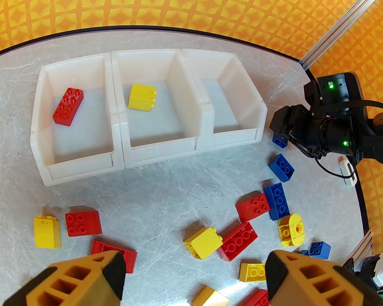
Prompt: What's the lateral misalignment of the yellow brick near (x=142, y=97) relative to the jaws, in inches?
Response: left: 2.3 in

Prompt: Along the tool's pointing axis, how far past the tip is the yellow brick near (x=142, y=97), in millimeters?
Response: 257 mm

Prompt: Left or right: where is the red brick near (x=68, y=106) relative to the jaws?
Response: left

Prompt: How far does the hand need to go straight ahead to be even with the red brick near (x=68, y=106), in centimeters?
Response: 22.3 cm

